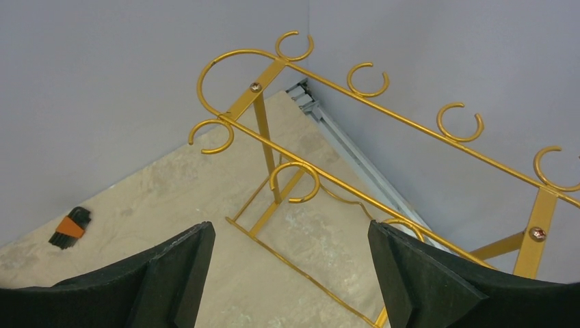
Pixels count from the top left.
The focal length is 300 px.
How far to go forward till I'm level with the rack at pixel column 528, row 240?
1.3 centimetres
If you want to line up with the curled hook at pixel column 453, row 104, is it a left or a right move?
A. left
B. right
B. right
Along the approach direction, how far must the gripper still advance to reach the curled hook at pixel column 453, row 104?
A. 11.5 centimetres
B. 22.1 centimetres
A. 11.5 centimetres
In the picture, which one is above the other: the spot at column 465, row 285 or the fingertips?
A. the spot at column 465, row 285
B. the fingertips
B. the fingertips
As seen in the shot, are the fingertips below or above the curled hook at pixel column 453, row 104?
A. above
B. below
B. below
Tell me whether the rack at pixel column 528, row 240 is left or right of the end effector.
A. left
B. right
B. right
